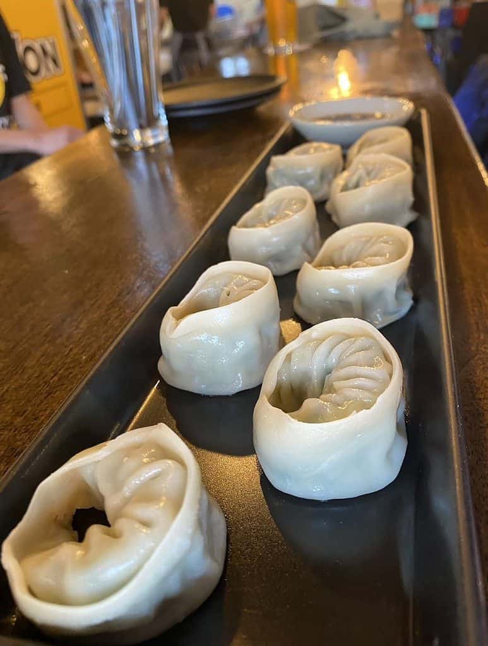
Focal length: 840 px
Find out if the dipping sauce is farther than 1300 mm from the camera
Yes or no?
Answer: No
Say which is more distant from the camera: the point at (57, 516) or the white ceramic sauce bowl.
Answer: The white ceramic sauce bowl
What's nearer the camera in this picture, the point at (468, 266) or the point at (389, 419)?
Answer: The point at (389, 419)
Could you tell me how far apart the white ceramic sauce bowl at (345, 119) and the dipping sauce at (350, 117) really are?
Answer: 7 mm
